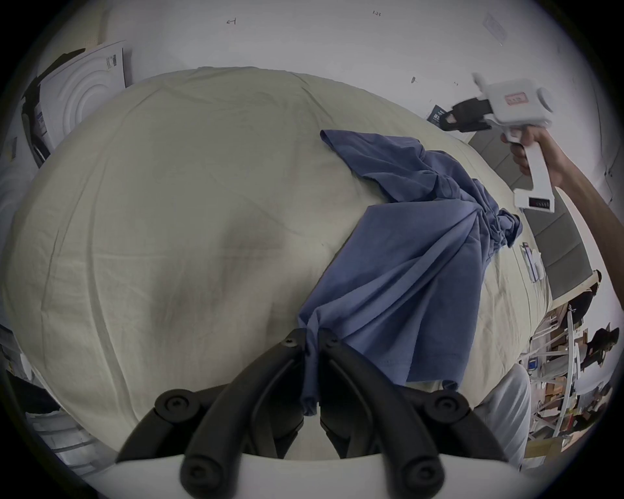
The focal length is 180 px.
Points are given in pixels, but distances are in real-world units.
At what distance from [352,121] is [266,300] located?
36.1cm

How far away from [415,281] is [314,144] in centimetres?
20.7

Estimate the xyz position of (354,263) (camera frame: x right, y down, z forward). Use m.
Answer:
(0.034, 0.011, 0.150)

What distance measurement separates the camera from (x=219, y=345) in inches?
3.87

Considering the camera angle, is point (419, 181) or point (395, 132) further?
point (395, 132)

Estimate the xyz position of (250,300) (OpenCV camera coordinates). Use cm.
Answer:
(-4.2, 3.4, 11.8)

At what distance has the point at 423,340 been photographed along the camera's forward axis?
4.88 inches

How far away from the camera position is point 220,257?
0.126 meters

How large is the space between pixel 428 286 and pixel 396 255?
0.149ft

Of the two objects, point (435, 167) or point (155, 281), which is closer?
point (155, 281)

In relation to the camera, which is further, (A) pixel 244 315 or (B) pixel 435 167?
(B) pixel 435 167

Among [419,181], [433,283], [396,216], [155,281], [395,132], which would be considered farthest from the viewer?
[395,132]

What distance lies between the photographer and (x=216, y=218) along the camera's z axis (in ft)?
0.455

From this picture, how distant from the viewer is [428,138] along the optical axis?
444 mm

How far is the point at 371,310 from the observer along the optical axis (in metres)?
0.127

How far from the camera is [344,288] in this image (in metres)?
0.139

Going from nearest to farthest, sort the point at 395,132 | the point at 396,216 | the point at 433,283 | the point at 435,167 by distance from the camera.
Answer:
the point at 433,283
the point at 396,216
the point at 435,167
the point at 395,132

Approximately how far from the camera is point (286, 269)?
134 millimetres

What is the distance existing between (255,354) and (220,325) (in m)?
0.030

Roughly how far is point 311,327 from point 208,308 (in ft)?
0.228

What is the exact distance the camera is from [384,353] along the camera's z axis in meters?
0.118

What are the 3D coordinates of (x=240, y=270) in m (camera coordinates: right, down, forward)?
(-0.052, 0.015, 0.125)

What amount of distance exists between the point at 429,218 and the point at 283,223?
152mm
